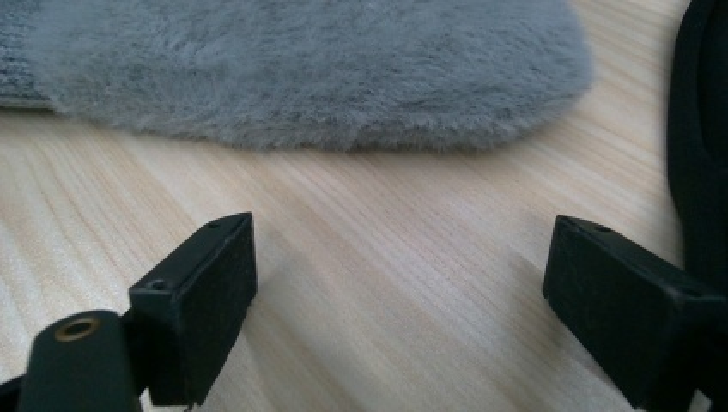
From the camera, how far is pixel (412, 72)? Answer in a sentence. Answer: Pixel (412, 72) has a depth from the camera of 10.8 cm.
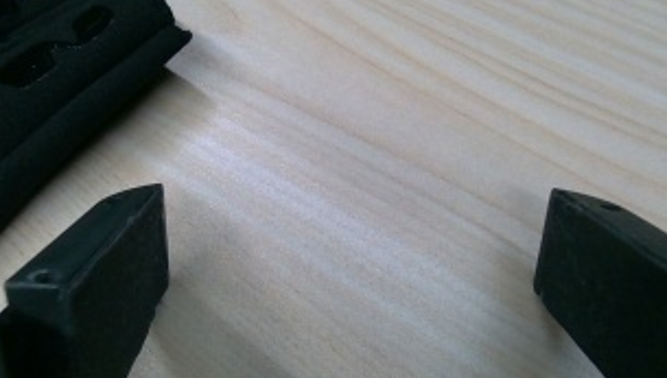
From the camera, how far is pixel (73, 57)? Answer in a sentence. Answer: Pixel (73, 57) has a depth from the camera of 10.8 cm.
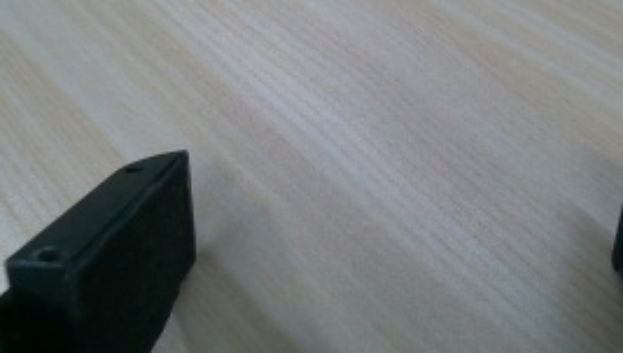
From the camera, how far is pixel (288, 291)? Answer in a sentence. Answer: Pixel (288, 291) has a depth from the camera of 10.1 cm.
